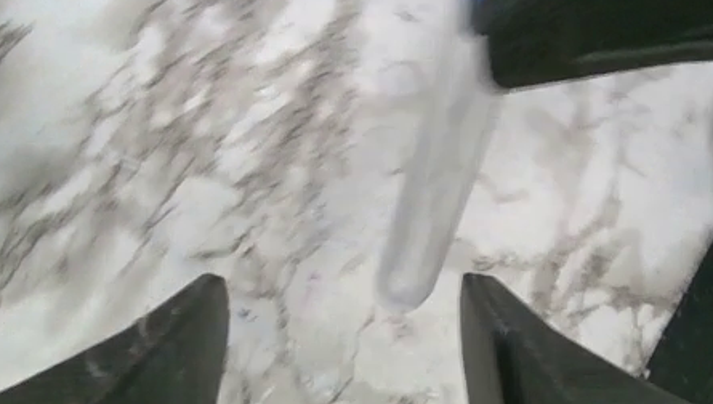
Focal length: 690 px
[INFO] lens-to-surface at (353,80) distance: 0.38m
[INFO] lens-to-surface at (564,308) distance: 0.40m
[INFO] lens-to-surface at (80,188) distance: 0.33m
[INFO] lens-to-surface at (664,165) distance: 0.45m
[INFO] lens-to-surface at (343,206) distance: 0.37m
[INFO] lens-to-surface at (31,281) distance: 0.31m
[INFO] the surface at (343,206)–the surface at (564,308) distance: 0.15m
